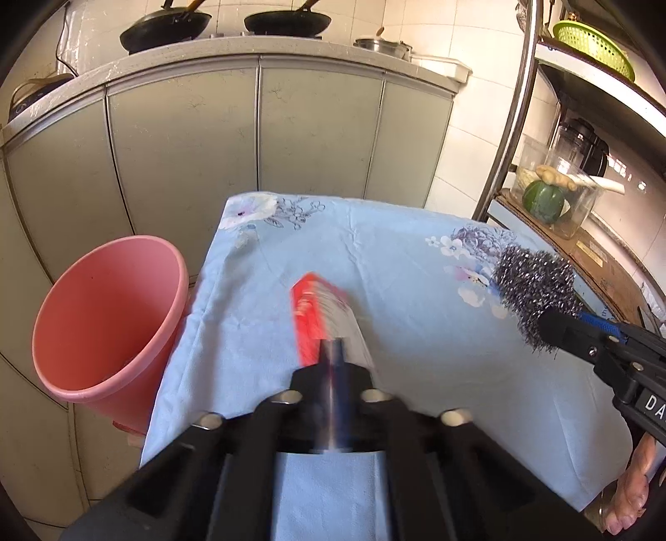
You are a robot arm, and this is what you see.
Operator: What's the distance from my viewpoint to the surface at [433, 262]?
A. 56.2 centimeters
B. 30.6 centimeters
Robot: B.
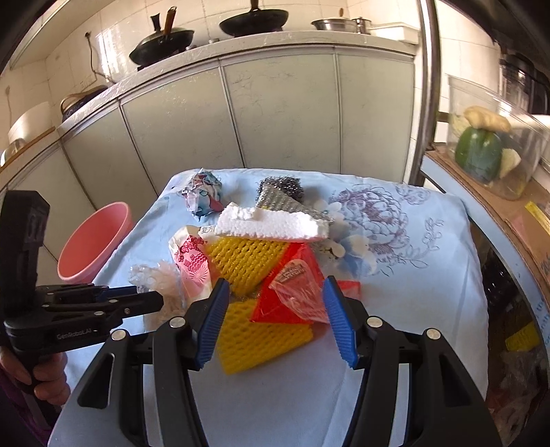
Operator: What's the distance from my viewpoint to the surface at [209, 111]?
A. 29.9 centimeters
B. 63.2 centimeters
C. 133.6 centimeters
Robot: B.
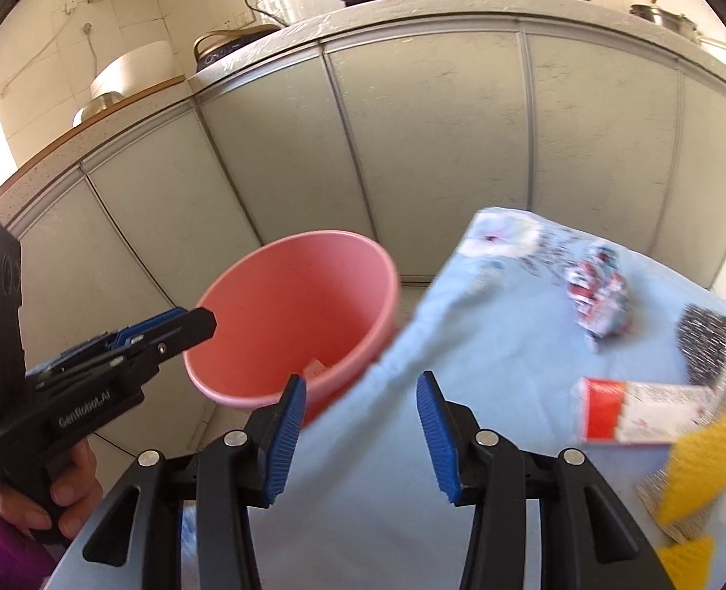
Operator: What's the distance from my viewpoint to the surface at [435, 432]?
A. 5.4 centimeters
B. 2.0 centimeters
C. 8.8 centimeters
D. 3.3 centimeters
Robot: C.
